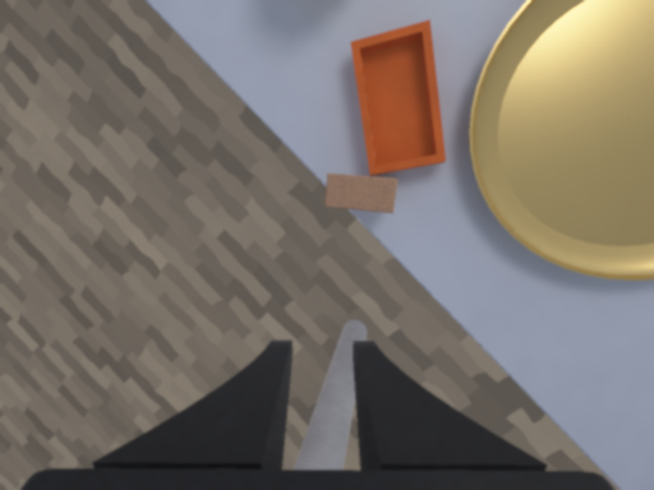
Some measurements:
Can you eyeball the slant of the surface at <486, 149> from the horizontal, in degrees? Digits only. 20
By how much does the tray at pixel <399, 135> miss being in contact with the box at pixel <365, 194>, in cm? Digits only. 0.6
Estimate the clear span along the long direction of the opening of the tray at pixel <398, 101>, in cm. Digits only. 10.8
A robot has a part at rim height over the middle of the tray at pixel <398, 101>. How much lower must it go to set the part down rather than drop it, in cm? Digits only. 1.6
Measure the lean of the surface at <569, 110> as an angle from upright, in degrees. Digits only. 90
